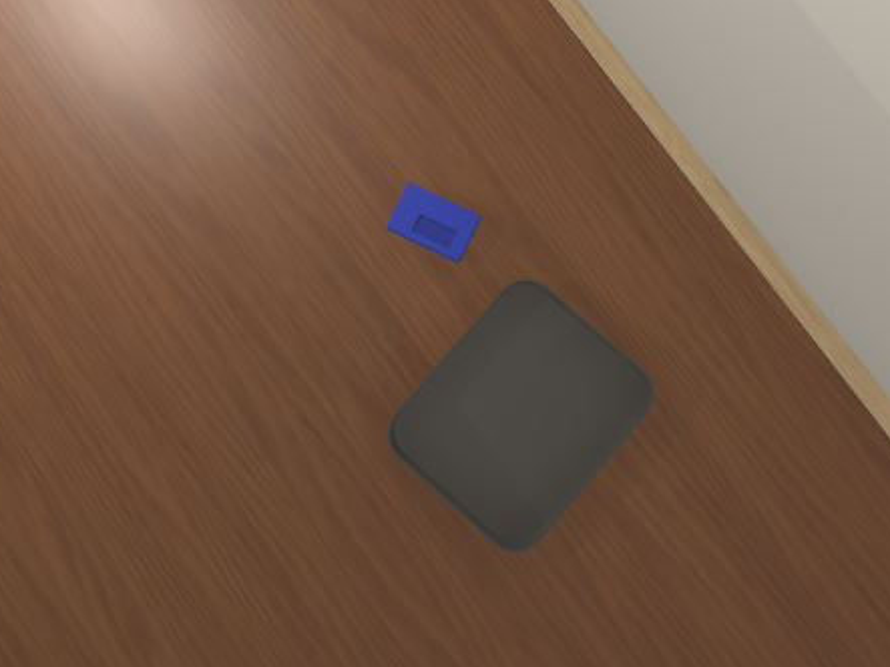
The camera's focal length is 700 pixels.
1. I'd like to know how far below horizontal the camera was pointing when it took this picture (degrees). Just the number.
86
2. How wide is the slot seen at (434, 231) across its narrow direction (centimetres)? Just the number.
1.6
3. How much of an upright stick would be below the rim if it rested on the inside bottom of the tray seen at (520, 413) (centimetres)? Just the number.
2.5
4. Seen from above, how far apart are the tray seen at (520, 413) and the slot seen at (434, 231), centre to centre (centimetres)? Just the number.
16.0
